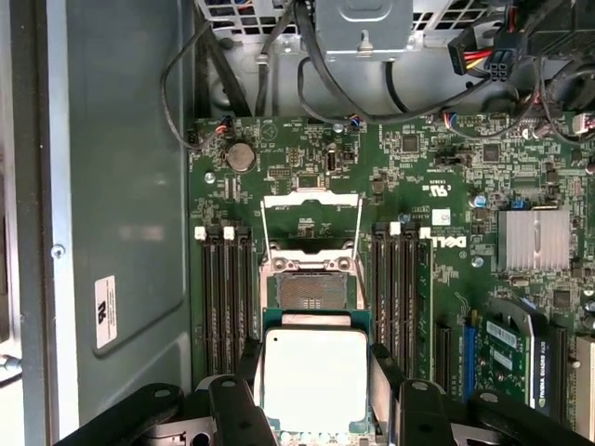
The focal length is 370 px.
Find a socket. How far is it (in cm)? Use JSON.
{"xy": [311, 291], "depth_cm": 26.8}
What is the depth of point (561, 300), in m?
0.267
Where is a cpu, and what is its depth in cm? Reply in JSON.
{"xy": [315, 379], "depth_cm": 14.7}
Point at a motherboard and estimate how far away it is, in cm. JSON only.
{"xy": [437, 186], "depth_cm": 26.8}
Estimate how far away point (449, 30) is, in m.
0.269
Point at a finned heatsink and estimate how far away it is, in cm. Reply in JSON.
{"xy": [532, 240], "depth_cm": 25.6}
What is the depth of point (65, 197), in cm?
12.5
